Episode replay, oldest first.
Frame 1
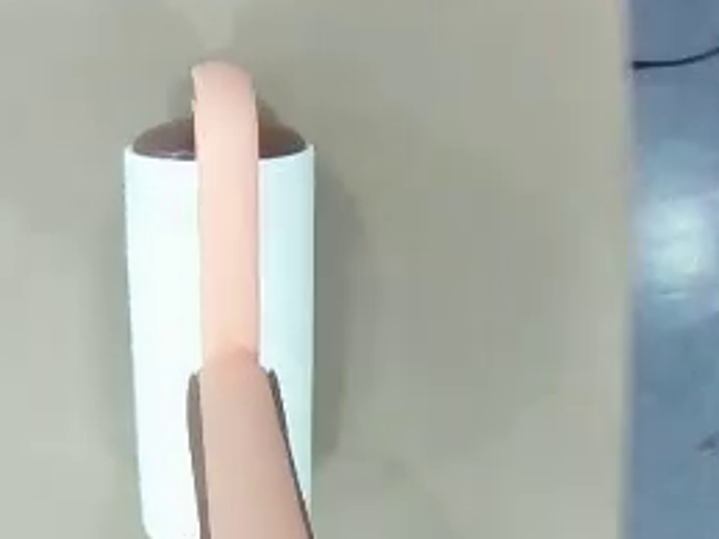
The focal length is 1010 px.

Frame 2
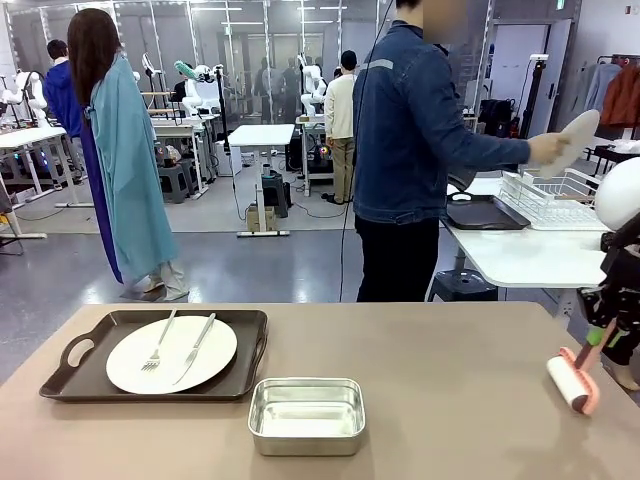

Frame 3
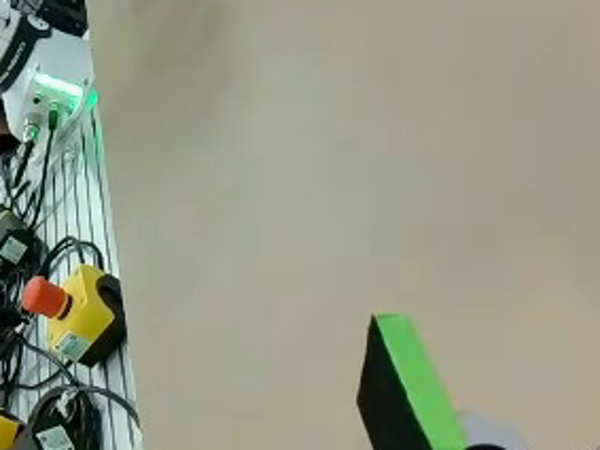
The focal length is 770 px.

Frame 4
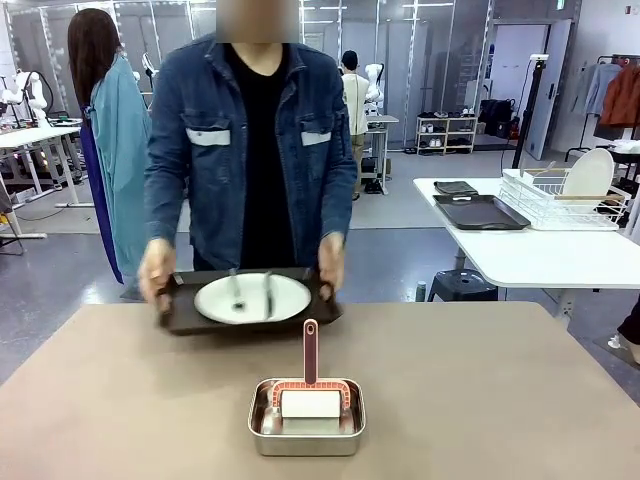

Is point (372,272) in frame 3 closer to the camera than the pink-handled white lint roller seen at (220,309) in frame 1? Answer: No
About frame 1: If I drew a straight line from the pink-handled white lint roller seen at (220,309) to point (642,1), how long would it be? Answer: About 102.0 cm
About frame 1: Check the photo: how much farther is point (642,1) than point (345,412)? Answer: About 80.8 cm
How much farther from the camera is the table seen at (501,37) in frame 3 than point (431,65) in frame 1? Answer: 5.1 cm
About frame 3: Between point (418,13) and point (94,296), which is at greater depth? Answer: Point (94,296)
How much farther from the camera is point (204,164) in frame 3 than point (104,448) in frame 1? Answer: 18.3 cm
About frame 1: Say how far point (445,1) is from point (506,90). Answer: About 2.8 cm
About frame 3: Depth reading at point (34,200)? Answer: About 116.1 cm
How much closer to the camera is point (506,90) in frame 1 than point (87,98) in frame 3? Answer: 85.5 cm
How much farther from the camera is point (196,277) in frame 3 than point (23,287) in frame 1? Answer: 15.7 cm
